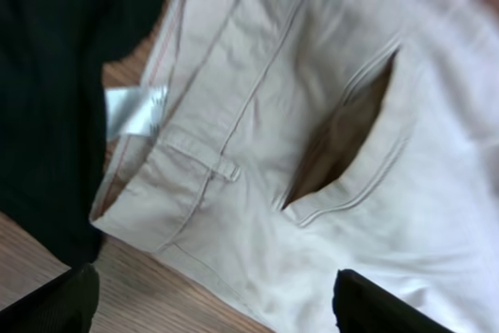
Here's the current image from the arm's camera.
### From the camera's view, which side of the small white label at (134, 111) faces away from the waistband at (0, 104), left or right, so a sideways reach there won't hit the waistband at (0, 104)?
Right

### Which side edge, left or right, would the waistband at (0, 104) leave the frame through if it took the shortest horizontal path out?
Left

